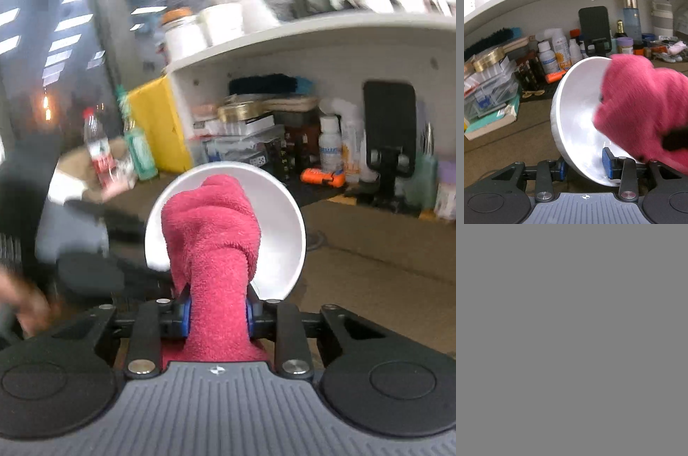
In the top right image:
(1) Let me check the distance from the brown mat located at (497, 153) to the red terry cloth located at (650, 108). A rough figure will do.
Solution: 239 millimeters
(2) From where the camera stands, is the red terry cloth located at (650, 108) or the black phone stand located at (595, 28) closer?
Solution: The red terry cloth
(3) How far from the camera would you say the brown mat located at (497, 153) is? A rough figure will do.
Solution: 216 millimeters
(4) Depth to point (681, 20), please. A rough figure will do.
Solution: 330 millimeters
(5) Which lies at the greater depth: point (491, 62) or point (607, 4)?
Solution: Point (607, 4)
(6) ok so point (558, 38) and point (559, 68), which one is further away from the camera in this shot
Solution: Point (559, 68)
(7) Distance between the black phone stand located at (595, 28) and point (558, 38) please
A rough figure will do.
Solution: 103 millimeters
